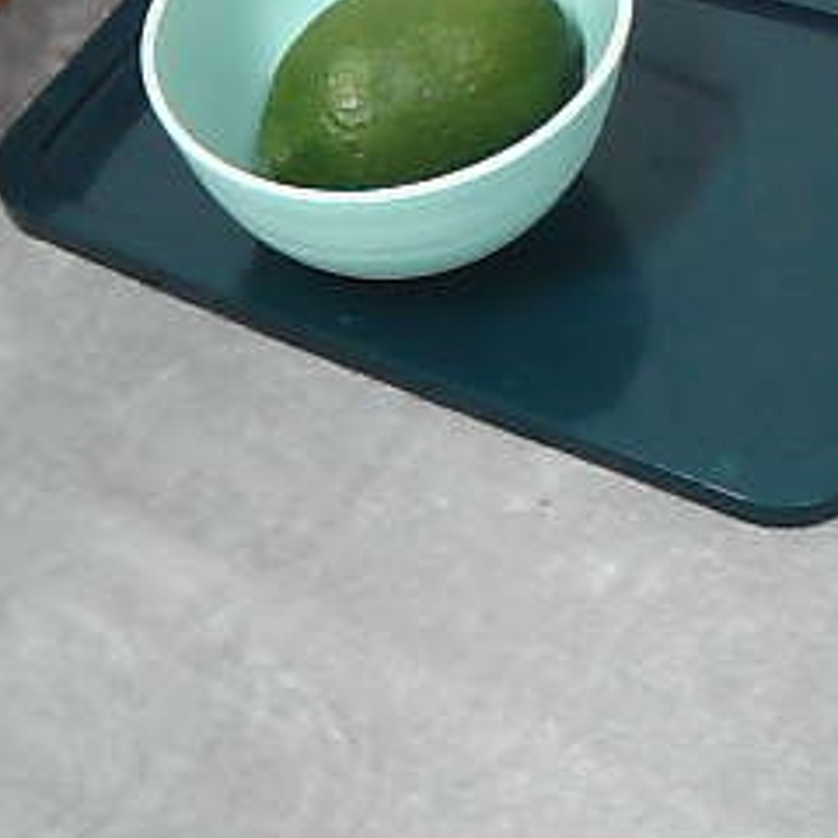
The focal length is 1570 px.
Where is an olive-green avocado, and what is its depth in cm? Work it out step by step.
Location: (420, 71)
Edges: (260, 153), (557, 5)
Span in pixels = sqrt((557 - 260)^2 + (153 - 5)^2) = 332 px
Physical span: about 8.1 cm
Depth = focal length * physical span / span in pixels = 1570 * 8.1 / 332 = 38.3 cm
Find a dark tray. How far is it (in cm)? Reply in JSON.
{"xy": [783, 242], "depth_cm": 40.2}
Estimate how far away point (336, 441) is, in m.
0.40
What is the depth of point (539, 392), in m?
0.39
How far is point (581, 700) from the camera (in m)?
0.35
